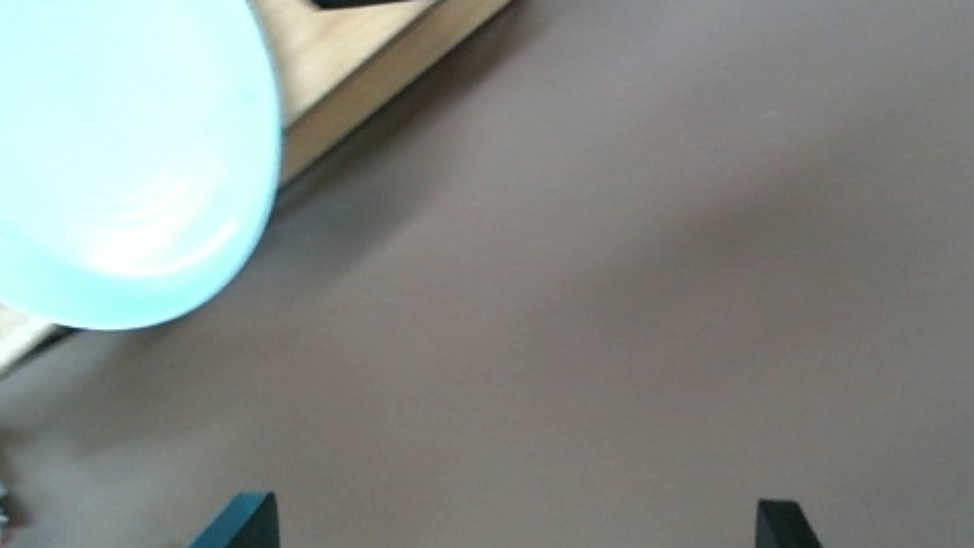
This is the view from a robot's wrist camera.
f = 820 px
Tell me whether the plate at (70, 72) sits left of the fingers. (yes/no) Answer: yes
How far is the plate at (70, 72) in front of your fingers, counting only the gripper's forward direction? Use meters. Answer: 0.165 meters more.
